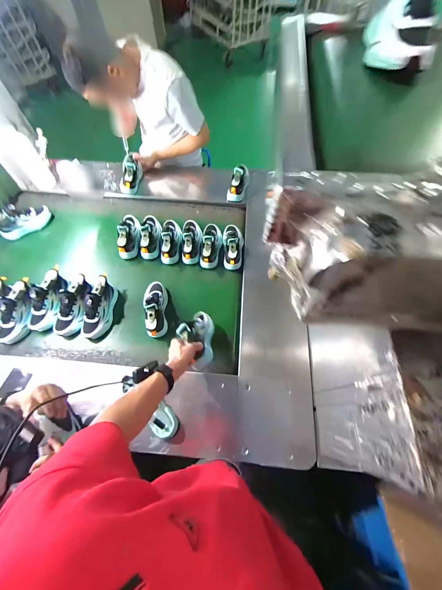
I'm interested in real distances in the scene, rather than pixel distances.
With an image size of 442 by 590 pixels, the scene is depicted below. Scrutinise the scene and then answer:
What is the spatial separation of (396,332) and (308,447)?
0.48 metres

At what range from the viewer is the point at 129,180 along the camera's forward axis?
1044 millimetres

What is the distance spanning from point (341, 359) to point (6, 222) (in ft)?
4.47

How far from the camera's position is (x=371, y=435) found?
1.530ft

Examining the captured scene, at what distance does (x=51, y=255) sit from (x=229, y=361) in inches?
39.51

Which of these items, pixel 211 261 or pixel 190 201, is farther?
pixel 190 201

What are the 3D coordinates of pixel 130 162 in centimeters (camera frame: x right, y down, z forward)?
(-40.2, -59.0, 107.0)

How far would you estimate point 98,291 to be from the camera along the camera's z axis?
0.84 metres

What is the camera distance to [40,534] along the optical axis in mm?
149

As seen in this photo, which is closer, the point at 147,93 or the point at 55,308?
the point at 55,308

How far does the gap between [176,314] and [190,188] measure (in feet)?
2.65

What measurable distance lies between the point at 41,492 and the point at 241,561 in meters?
0.19

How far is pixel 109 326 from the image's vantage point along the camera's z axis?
893 millimetres

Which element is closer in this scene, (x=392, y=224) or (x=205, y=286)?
(x=392, y=224)

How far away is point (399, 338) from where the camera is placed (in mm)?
419

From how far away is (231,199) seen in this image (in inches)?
43.59

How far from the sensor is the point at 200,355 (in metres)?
0.71

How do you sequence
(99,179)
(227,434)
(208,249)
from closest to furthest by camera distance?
(227,434)
(208,249)
(99,179)

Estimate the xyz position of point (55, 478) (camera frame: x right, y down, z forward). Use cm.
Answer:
(-13.8, 15.3, 20.0)

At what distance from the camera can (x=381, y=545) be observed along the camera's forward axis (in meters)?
0.93

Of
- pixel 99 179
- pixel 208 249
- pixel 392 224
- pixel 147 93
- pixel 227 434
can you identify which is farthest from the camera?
pixel 99 179

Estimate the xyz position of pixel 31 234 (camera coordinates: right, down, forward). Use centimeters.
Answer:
(-81.6, -26.1, 103.7)

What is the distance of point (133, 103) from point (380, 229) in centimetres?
127.1
